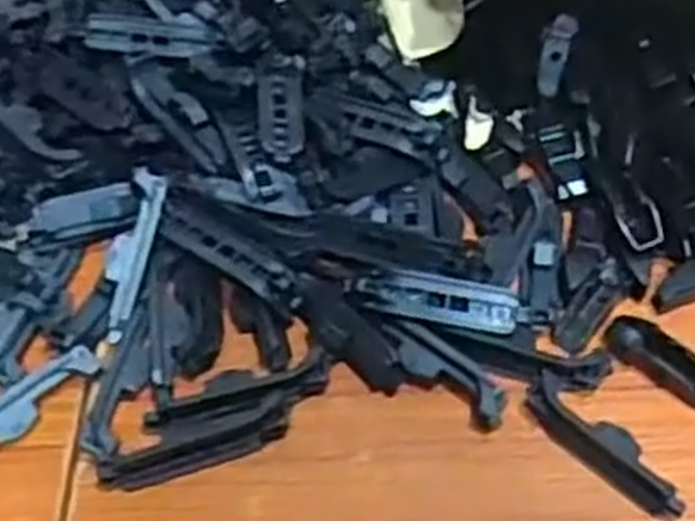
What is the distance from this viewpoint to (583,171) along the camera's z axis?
477mm

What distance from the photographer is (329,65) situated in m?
0.49

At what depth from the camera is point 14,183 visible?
0.48 m

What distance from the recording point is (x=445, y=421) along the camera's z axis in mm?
427

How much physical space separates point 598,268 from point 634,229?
23 millimetres

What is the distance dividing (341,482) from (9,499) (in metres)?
0.13

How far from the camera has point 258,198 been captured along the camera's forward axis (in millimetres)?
450

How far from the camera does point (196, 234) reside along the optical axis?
1.509 ft

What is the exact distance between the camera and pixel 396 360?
42.9 centimetres

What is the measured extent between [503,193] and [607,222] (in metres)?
0.05

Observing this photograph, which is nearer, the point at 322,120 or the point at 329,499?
the point at 329,499

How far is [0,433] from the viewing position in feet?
1.41

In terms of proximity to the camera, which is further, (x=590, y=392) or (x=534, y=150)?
(x=534, y=150)

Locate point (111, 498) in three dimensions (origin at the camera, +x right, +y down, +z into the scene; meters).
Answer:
(-0.091, 0.092, 0.417)

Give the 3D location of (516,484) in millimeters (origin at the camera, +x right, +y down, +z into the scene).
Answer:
(66, 88, 408)

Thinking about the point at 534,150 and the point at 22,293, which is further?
the point at 534,150

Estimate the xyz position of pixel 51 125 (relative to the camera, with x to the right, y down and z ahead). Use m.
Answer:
(-0.131, -0.060, 0.487)

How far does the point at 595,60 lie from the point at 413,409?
18.7cm

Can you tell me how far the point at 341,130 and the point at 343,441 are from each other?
141mm

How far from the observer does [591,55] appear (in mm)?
489

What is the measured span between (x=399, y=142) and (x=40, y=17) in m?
0.18
